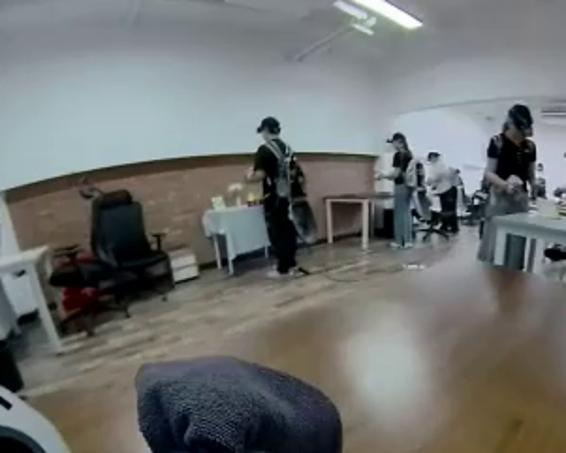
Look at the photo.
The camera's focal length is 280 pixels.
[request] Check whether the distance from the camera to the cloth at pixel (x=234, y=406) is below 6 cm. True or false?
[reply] false
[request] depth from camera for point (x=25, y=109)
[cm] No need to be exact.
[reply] 221 cm
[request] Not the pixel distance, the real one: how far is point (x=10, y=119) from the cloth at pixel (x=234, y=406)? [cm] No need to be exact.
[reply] 354 cm
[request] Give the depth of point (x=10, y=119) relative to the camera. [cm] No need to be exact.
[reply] 212 cm
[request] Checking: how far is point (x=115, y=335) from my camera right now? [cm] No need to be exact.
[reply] 183 cm
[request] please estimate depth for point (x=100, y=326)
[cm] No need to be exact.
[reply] 201 cm
